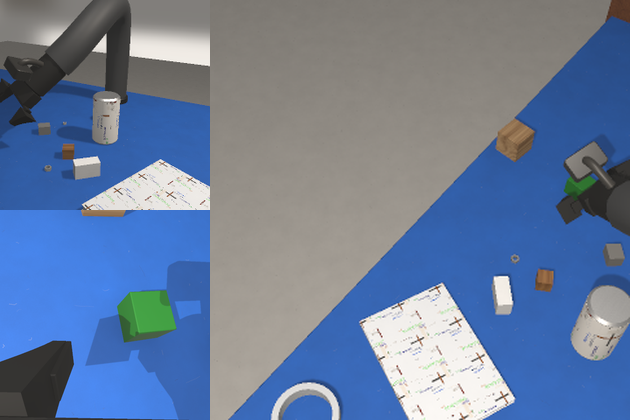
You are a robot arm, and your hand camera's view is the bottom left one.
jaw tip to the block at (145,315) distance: 67mm
